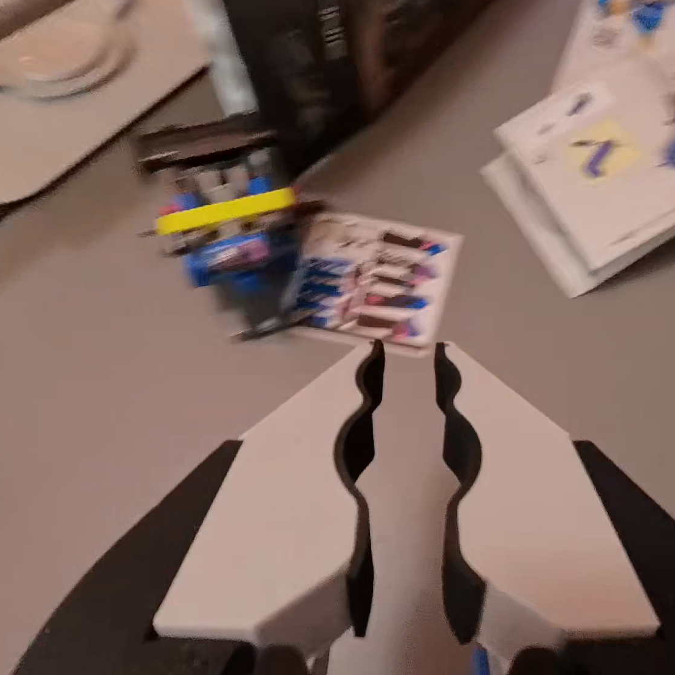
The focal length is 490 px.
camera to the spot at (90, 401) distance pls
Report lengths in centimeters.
27.0cm
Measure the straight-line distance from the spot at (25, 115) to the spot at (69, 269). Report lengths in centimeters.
13.5cm
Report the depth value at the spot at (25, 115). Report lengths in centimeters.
38.2cm
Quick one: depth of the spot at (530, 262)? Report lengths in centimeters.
26.5cm
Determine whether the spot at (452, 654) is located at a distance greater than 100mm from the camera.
yes
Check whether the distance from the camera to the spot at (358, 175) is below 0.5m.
yes
